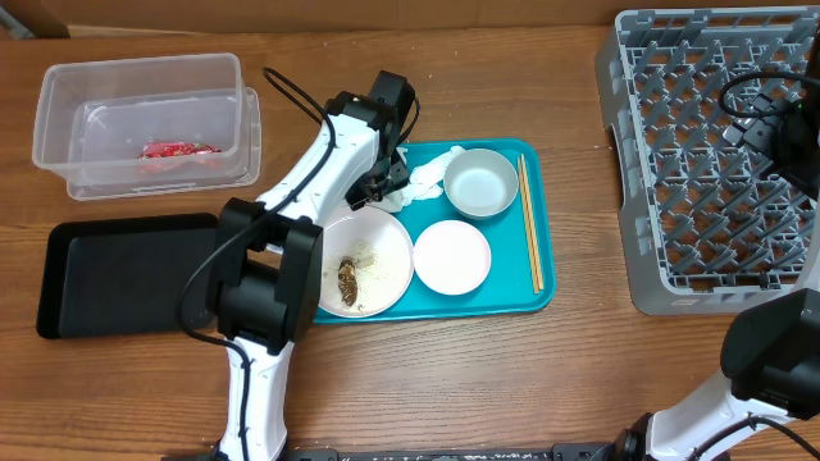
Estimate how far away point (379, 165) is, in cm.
75.8
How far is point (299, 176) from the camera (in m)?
0.572
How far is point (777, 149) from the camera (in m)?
0.650
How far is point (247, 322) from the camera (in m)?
0.547
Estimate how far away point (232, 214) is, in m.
0.520
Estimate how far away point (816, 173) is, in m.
0.647
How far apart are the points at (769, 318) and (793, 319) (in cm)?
3.7
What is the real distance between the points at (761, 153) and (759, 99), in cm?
7.7
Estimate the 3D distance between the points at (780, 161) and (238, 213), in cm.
59.2
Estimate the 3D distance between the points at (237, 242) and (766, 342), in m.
0.445
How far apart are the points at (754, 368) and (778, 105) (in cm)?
35.5
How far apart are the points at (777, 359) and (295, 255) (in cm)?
40.1
